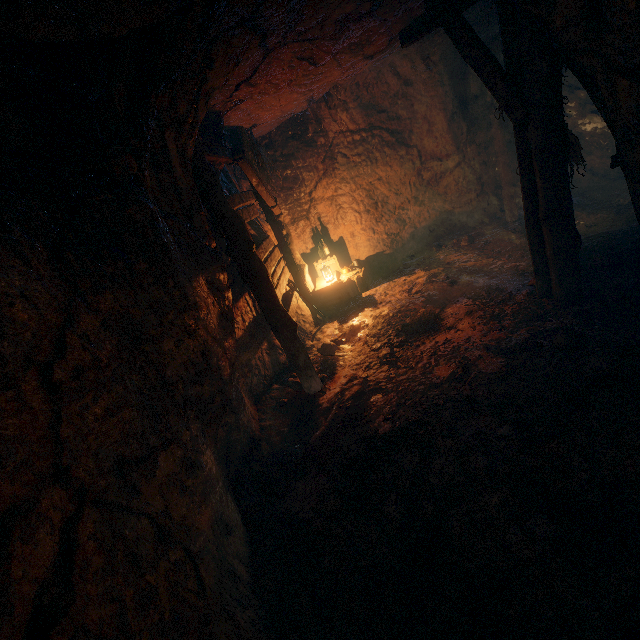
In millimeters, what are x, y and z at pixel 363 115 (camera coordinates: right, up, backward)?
(1061, 4990, -7809)

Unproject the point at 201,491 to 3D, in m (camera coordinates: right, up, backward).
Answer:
(-1.18, -1.71, -3.20)

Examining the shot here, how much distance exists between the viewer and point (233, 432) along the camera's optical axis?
14.5 feet

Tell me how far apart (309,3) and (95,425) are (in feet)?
14.4

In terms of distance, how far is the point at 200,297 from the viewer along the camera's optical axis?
12.8 feet

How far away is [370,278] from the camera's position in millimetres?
8727

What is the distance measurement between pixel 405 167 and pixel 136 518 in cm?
905

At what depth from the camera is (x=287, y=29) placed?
370 centimetres

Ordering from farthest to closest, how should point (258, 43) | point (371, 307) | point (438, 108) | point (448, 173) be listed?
point (448, 173)
point (438, 108)
point (371, 307)
point (258, 43)

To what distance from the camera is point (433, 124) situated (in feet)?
26.2

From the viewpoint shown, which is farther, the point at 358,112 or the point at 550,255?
the point at 358,112

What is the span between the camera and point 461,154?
8.37m

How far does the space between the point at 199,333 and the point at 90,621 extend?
259cm

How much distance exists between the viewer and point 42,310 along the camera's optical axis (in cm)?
213

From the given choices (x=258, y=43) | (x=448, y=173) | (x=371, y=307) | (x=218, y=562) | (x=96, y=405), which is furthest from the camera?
(x=448, y=173)

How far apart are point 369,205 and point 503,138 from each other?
3514mm

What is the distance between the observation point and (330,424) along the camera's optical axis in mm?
4551

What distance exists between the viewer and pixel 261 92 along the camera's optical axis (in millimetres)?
4984

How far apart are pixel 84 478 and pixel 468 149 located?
994 cm

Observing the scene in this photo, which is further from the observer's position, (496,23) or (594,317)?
(496,23)

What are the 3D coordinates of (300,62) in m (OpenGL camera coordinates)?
(-0.27, 3.61, -4.48)

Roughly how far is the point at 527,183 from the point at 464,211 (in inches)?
210

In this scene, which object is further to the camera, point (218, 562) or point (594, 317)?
point (594, 317)
